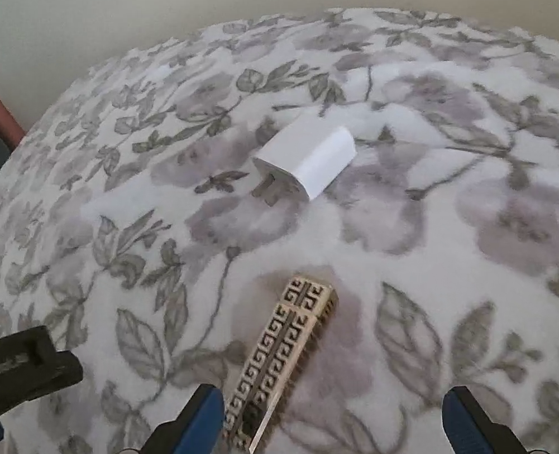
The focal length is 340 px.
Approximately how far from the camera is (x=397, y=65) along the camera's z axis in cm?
25.0

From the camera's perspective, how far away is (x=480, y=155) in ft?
0.545

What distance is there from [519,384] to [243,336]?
0.130m

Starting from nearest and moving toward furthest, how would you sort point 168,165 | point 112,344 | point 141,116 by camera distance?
1. point 112,344
2. point 168,165
3. point 141,116

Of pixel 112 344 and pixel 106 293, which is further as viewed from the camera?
pixel 106 293

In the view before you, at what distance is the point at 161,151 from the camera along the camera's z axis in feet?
0.921

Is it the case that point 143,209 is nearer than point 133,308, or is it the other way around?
point 133,308

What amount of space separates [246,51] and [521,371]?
384mm

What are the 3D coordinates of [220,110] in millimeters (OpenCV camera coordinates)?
(-53, -103, 287)

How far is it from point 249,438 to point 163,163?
7.51 inches

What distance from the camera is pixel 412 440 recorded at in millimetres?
110

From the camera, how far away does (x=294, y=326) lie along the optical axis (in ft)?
0.457

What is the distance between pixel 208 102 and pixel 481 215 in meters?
0.250

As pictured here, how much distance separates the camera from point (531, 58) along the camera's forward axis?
227 mm

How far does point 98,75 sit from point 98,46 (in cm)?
12.2

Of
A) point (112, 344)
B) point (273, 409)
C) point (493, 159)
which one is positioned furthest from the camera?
point (112, 344)

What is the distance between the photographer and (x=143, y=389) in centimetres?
16.1

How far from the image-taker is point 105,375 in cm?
17.4

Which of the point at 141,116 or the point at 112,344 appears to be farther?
the point at 141,116

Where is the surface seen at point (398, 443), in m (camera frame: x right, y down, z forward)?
(0.046, 0.086, 0.111)

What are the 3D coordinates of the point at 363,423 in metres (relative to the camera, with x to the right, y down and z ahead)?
(0.033, 0.080, 0.121)

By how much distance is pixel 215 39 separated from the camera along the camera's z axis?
1.356ft

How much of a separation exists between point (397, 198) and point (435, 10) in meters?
0.299
